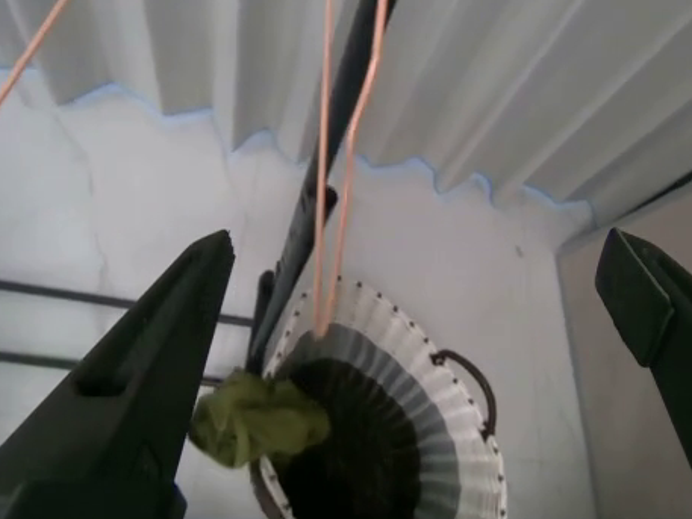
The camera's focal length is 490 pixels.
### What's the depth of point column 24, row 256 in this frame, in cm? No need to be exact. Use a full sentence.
Measured from the camera, point column 24, row 256 is 109 centimeters away.

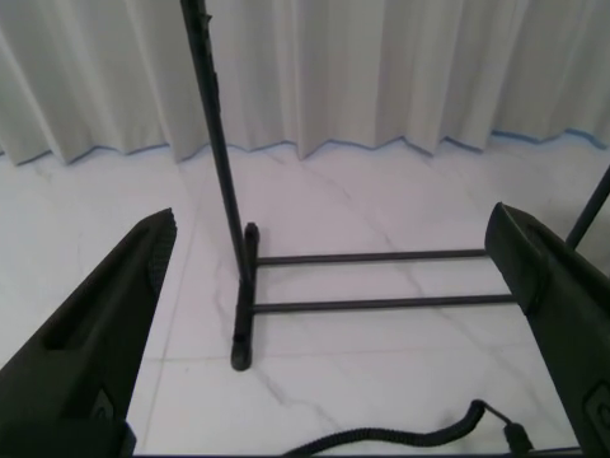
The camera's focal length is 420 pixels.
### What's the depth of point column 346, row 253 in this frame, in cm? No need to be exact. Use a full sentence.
Measured from the camera, point column 346, row 253 is 105 centimeters away.

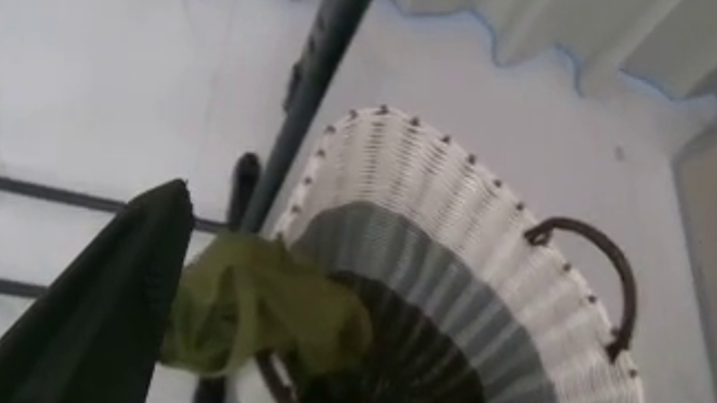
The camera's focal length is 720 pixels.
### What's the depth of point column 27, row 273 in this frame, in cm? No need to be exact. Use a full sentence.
Measured from the camera, point column 27, row 273 is 97 centimeters away.

